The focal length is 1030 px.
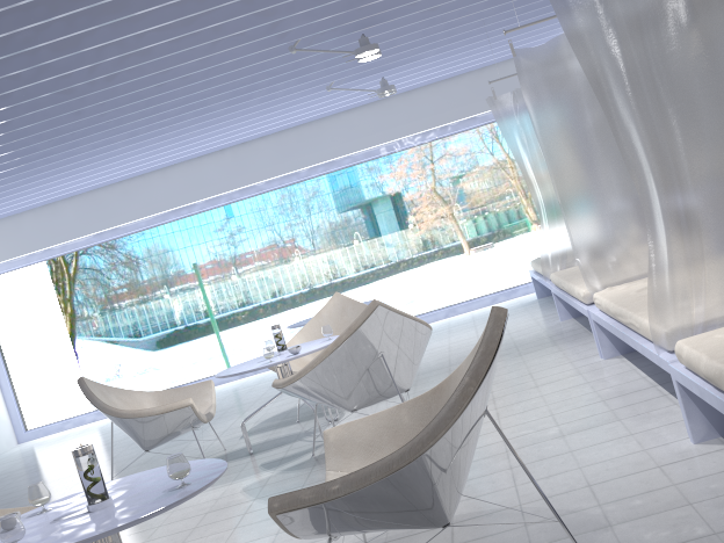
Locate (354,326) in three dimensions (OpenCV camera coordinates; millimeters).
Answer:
(-38, 279, 5195)

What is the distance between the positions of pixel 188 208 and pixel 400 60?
11.0 ft

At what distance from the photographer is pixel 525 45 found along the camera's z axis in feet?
34.3

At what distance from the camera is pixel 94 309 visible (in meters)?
13.2

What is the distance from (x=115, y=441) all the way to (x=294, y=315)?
417 cm

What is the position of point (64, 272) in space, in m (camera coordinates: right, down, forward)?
(-3.79, 0.01, 13.19)

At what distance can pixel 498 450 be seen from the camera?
451 centimetres

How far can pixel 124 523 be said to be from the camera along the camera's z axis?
2.64m

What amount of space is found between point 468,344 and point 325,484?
19.2ft

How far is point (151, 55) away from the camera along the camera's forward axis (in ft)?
20.3

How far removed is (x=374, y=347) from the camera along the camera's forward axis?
5.28 m

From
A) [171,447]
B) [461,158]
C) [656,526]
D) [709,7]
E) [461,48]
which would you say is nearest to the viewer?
[656,526]

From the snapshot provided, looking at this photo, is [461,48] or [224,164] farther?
[224,164]

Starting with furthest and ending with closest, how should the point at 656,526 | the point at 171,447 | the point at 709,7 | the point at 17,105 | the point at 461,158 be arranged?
1. the point at 461,158
2. the point at 171,447
3. the point at 17,105
4. the point at 709,7
5. the point at 656,526

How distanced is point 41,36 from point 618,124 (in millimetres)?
2952

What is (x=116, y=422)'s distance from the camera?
6.17 meters

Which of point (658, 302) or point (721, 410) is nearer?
point (721, 410)

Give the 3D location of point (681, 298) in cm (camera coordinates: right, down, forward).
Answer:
(116, 10, 372)

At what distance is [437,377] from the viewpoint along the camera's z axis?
281 inches

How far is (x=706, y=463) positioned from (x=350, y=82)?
669cm

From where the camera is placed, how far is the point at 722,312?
3.75 metres

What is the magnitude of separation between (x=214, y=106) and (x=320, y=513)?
6.35 metres

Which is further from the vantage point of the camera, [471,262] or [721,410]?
[471,262]
